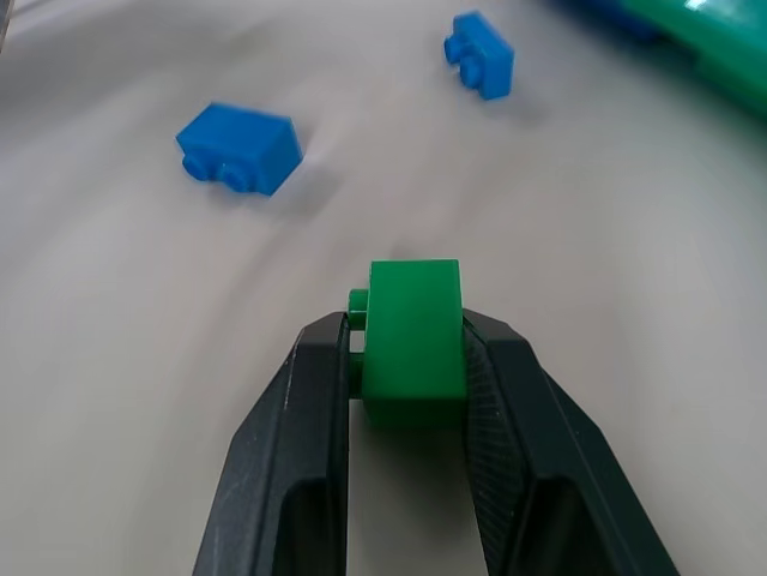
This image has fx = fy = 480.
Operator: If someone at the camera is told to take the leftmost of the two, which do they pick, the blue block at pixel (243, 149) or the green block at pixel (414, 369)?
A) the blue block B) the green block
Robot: A
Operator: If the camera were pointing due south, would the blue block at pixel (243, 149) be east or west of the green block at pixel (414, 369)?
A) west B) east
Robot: B
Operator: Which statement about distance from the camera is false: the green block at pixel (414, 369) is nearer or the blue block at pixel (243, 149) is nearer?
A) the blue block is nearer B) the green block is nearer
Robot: A
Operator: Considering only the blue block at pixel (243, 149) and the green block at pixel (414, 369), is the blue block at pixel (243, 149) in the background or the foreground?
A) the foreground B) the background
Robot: B
